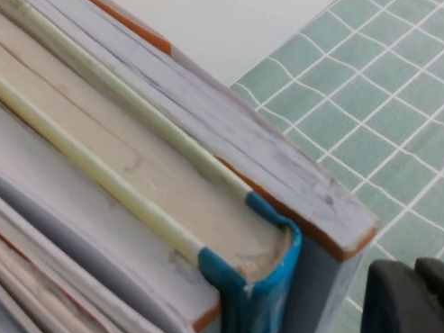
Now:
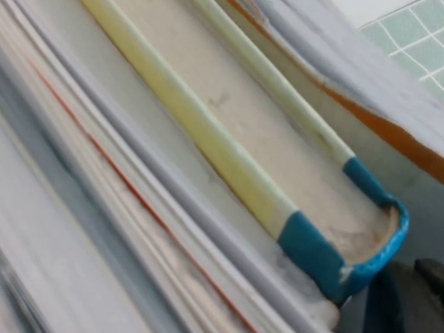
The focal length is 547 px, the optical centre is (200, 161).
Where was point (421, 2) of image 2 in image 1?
[342, 0]
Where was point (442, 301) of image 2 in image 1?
on the gripper
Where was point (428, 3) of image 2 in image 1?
out of view
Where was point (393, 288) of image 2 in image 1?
on the gripper
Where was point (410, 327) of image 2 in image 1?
on the gripper
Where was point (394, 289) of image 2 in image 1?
on the gripper
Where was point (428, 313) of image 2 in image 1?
on the gripper
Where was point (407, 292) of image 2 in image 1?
on the gripper
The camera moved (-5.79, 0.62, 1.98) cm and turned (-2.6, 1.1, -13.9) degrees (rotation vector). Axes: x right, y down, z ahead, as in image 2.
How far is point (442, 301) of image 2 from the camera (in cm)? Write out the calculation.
Same point in image 1: it moves with the camera, so can't triangulate
Depth by eye ≈ 9.5 cm
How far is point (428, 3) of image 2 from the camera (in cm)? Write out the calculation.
Same point in image 1: out of view, so can't triangulate
Depth by eye ≈ 71.6 cm
